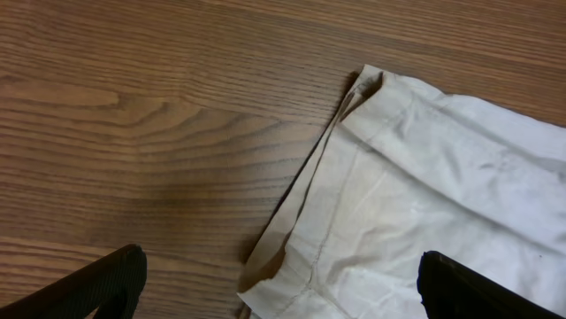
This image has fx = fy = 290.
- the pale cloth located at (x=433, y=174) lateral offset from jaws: Right 13 cm
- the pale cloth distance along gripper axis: 15 cm
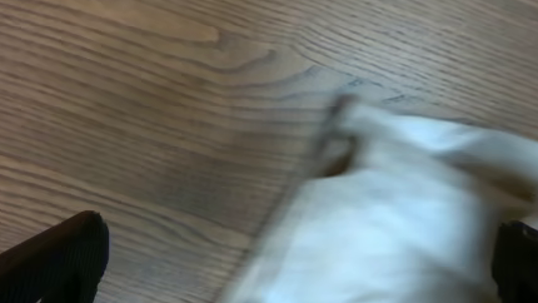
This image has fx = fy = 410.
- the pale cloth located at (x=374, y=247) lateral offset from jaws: Right 5 cm
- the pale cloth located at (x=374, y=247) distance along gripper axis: 13 cm
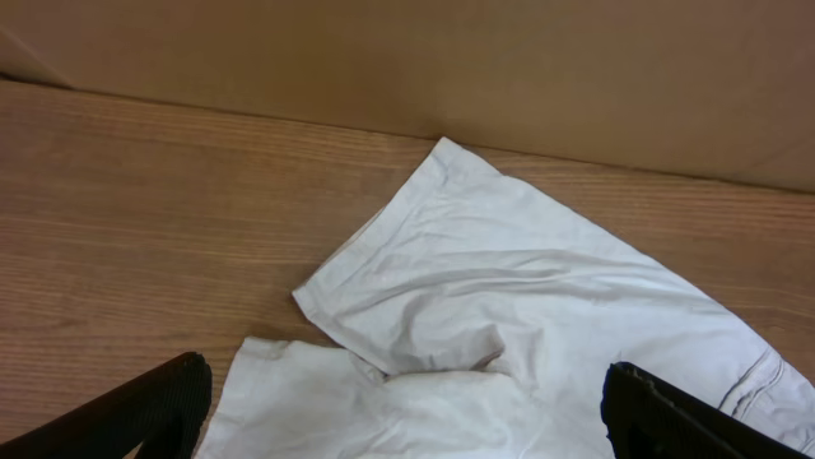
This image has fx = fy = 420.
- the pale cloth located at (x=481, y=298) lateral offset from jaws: Right 8 cm
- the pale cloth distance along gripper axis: 30 cm
